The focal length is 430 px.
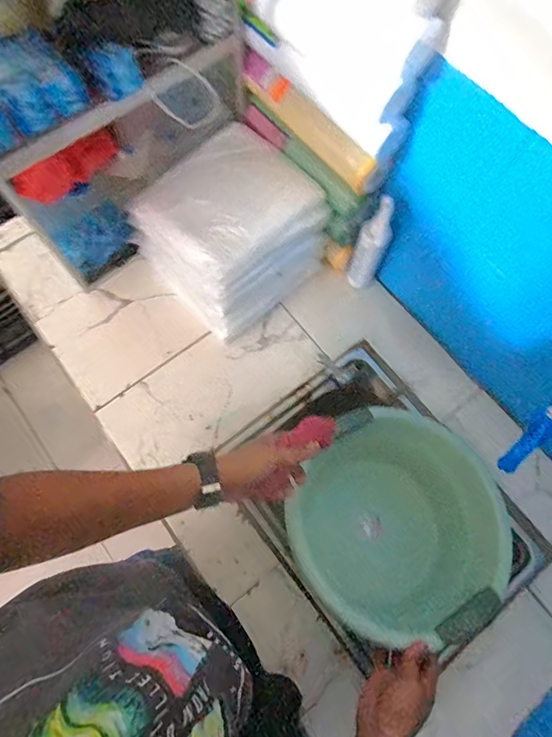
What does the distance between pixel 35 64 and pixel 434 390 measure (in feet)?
2.64

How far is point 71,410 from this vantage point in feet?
5.12

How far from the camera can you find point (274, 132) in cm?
76.6

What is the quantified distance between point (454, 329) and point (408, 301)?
0.10 meters

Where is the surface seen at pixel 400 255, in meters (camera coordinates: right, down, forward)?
(0.221, -0.201, 0.762)

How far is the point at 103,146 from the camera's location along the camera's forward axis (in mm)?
663

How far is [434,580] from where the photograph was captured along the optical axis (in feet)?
2.21

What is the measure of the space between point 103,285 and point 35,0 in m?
0.44

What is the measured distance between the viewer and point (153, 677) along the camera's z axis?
1.185 feet

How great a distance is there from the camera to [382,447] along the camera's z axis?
758 millimetres

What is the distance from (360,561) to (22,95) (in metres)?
0.82

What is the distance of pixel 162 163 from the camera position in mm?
751

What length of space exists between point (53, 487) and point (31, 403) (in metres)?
1.29

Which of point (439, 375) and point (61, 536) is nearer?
point (61, 536)

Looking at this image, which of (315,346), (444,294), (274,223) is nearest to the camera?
(274,223)

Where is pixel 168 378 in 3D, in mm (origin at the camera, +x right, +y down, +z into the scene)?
(-203, 18, 807)

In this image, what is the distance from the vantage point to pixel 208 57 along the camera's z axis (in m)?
0.64

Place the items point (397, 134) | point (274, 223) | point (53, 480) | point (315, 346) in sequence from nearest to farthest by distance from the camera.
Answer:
point (53, 480)
point (397, 134)
point (274, 223)
point (315, 346)

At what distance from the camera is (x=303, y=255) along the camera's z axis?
798 mm

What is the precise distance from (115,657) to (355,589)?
1.433 ft

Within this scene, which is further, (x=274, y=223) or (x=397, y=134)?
(x=274, y=223)

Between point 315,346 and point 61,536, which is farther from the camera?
point 315,346

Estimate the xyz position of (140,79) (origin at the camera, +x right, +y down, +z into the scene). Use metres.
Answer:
(-0.191, -0.405, 0.602)
